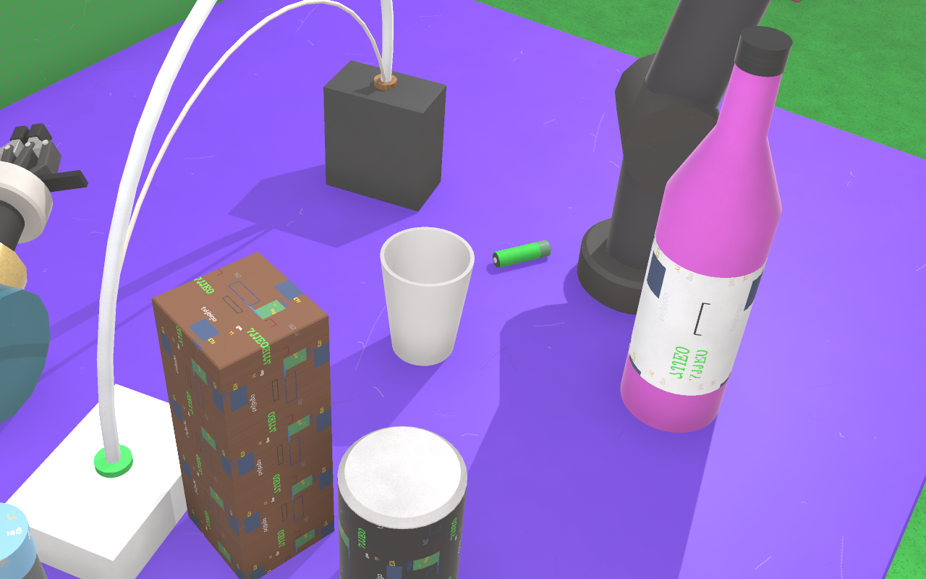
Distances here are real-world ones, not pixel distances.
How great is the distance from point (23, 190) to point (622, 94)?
459 mm

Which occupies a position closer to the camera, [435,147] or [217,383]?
[217,383]

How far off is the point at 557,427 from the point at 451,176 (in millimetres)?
326

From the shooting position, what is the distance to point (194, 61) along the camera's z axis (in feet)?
3.797

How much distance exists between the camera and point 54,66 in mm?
1097

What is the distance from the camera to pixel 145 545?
666 millimetres

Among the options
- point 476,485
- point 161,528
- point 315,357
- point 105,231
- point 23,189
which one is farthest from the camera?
point 105,231

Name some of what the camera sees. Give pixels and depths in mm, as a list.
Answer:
- bottle (709, 251): 681 mm
- box (250, 411): 578 mm

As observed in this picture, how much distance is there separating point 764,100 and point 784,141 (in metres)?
0.501

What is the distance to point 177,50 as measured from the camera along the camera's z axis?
0.599 m

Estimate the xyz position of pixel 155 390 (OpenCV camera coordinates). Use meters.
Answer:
(-0.228, 0.075, 0.790)

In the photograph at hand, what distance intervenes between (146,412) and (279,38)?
24.06 inches

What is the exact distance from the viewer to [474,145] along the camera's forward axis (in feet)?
3.498

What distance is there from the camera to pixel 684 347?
735 mm

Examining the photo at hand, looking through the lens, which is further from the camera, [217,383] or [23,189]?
[23,189]

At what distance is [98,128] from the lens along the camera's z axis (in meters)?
1.048

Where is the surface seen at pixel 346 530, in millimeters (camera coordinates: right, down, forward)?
(-66, 137, 609)

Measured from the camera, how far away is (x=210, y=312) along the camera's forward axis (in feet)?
1.884
